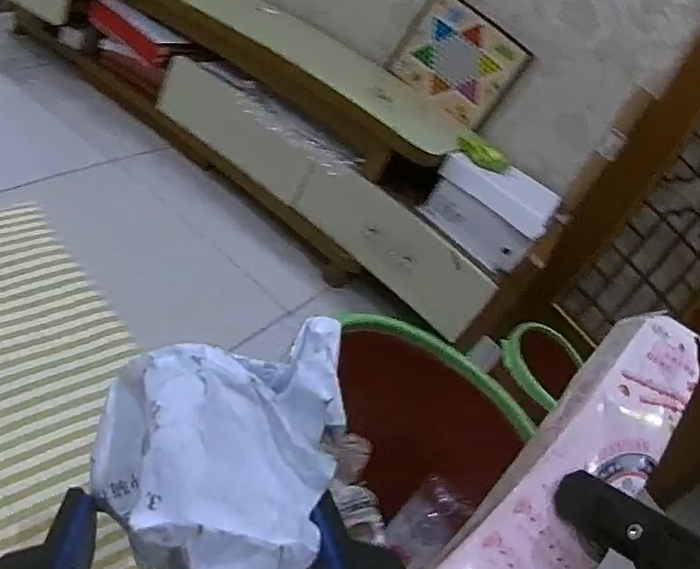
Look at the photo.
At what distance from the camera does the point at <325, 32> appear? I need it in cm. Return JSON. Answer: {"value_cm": 152.0}
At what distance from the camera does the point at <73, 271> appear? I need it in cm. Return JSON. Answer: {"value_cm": 35.1}
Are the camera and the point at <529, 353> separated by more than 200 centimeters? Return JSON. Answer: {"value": false}
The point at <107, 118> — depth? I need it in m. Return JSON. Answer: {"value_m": 1.409}
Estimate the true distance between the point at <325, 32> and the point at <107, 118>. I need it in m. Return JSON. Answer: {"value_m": 0.679}
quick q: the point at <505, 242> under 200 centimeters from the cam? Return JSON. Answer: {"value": true}
